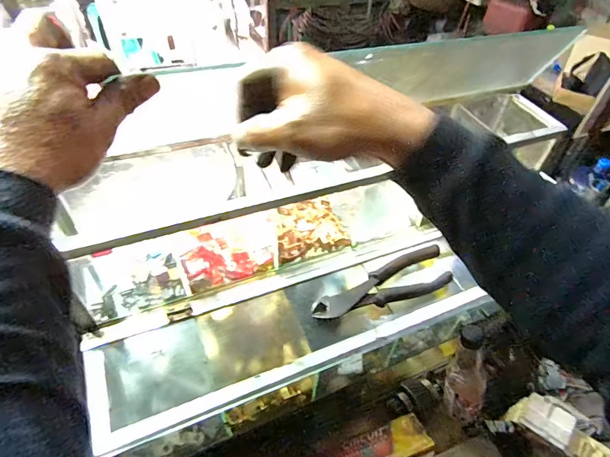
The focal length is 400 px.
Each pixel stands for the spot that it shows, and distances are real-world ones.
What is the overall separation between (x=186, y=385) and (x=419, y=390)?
34.5 centimetres

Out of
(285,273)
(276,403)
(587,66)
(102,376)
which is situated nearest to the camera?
(102,376)

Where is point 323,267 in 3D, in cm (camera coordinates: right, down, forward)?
(2.4, 4.9, 48.9)

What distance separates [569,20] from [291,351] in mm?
2437

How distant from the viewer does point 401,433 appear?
1.749ft

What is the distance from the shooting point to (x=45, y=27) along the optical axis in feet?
0.929

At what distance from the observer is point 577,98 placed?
65.78 inches

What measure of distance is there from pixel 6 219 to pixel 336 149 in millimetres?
187

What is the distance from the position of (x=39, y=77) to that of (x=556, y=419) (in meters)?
0.630

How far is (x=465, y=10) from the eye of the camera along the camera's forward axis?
92.21 inches

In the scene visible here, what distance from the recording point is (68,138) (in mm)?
259

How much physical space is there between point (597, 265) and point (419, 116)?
0.152 metres

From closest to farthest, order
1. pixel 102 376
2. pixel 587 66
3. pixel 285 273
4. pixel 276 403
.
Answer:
pixel 102 376, pixel 276 403, pixel 285 273, pixel 587 66

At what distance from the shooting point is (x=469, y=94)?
0.531m

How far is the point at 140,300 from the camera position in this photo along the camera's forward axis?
436 millimetres

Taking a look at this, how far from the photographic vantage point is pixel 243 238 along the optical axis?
0.495 meters

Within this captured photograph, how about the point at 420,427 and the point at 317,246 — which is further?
the point at 420,427

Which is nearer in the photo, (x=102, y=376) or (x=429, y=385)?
(x=102, y=376)

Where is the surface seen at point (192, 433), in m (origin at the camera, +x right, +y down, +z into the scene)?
(-0.120, 0.221, 0.438)

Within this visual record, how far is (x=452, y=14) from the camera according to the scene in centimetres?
248.3

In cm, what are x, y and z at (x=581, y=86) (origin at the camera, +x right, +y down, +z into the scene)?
(132.7, -68.4, 179.6)

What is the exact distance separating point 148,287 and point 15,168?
0.229 metres

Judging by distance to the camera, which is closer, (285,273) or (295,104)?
(295,104)
